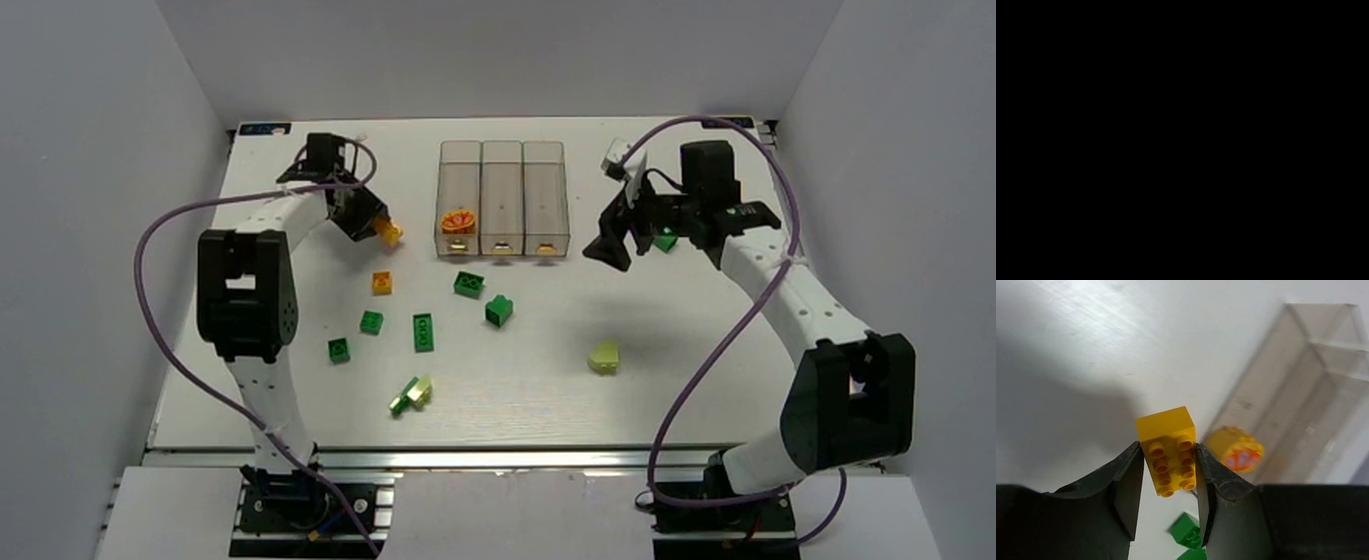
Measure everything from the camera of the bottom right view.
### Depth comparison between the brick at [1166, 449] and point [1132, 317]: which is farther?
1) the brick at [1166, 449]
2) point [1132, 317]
2

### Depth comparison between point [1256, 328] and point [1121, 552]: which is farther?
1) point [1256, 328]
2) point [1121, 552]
1

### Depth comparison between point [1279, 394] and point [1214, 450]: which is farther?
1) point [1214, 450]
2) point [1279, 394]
2

